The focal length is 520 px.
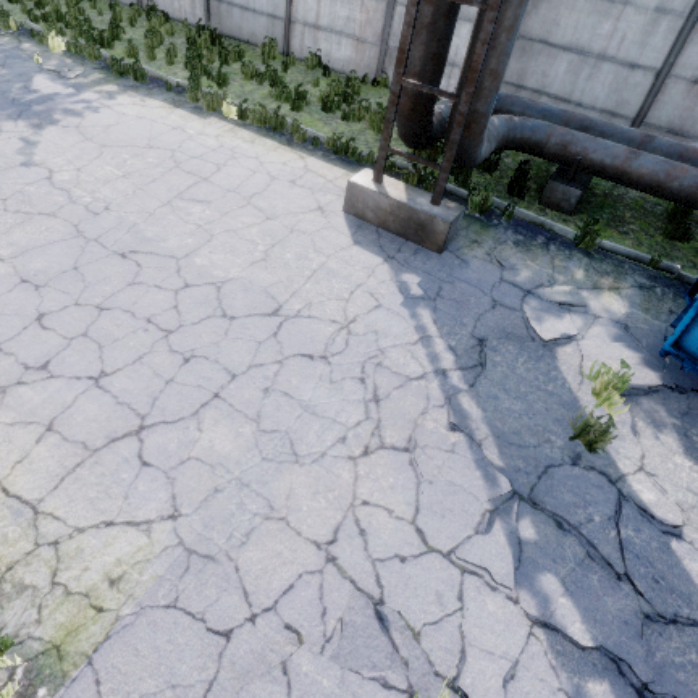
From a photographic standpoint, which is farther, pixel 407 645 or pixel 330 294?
pixel 330 294

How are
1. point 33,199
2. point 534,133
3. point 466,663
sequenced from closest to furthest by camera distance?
1. point 466,663
2. point 33,199
3. point 534,133

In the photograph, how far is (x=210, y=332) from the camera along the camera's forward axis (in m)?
6.13

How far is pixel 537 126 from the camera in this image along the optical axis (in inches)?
341

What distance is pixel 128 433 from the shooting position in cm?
507

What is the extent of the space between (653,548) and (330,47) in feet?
41.0

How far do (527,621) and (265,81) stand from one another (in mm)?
11865

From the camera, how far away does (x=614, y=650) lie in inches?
177

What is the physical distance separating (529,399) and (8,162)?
347 inches

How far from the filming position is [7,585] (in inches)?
159

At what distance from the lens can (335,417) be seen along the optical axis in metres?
5.60

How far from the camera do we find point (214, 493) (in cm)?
483

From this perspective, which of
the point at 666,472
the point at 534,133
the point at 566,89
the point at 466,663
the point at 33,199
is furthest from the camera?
the point at 566,89

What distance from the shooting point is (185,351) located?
5.87m

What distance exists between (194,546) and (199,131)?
8060 millimetres

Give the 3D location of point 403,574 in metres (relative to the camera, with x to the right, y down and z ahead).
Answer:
(0.42, 1.85, 4.66)

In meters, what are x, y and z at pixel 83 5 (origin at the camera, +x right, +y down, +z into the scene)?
(-8.42, -10.87, 14.49)

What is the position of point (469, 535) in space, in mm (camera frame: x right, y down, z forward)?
(1043, 1631, 4994)

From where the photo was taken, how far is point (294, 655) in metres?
4.08

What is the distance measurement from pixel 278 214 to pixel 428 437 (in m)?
4.38

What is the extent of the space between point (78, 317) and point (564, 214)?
8009mm

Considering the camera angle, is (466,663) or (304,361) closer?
(466,663)

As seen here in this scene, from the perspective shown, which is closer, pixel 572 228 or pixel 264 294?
pixel 264 294
